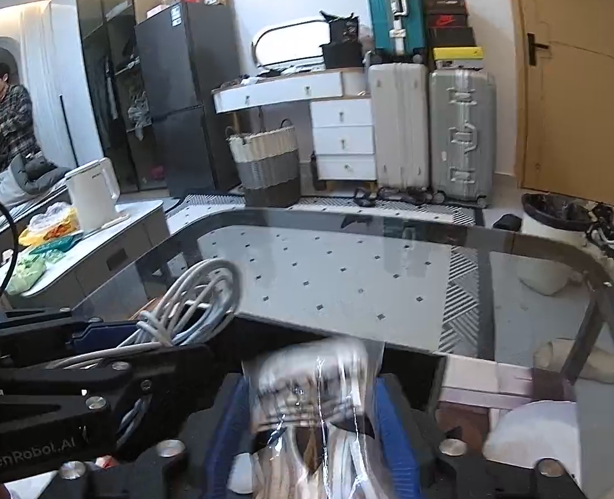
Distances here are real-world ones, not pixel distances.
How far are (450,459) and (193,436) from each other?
65 mm

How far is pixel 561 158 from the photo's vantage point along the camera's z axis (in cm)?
170.9

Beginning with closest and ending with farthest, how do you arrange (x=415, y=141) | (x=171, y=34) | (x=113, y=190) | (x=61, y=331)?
1. (x=61, y=331)
2. (x=113, y=190)
3. (x=415, y=141)
4. (x=171, y=34)

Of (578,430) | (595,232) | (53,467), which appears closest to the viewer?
(53,467)

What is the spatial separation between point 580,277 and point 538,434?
0.273m

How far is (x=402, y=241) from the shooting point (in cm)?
48.7

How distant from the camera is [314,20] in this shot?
6.054 feet

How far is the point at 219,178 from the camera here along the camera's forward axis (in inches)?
88.65

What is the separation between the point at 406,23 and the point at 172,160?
1.788m

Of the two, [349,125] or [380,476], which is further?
[349,125]

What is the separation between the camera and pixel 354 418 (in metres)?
0.098

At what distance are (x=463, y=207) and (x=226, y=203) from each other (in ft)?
4.636

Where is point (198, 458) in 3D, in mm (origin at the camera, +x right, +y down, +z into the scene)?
(-26, 49, 67)

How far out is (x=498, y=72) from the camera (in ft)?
5.449

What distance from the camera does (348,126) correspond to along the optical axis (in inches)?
70.14

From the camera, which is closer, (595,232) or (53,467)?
(53,467)

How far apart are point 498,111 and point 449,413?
216.7cm

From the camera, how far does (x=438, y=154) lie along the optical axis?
163.9 centimetres

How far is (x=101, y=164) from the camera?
0.981 m

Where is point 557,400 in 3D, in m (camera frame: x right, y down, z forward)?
(0.189, 0.105, 0.186)

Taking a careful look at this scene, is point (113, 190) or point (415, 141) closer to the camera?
point (113, 190)

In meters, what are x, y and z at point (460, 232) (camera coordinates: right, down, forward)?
(0.224, -0.031, 0.469)

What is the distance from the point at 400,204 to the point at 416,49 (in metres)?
0.851
